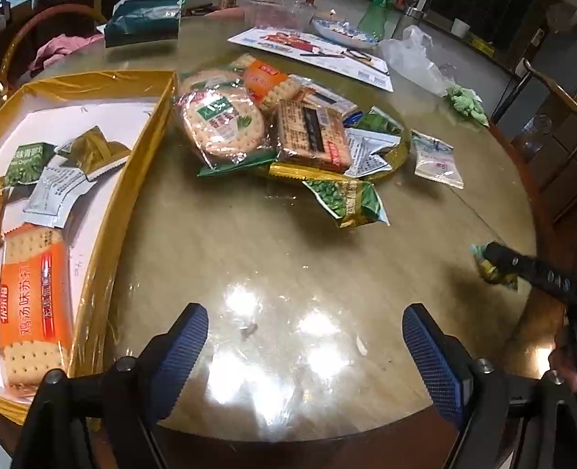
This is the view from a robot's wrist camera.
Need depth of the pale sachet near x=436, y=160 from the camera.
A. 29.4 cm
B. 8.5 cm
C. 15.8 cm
A. 29.4 cm
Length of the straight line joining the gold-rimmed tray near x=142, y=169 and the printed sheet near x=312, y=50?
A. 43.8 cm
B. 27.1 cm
A. 43.8 cm
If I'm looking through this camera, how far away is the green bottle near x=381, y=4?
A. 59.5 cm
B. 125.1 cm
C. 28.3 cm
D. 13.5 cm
A. 59.5 cm
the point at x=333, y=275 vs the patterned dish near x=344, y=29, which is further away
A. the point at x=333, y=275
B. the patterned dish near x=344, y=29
B. the patterned dish near x=344, y=29
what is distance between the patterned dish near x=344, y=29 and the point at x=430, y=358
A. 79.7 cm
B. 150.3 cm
A. 79.7 cm
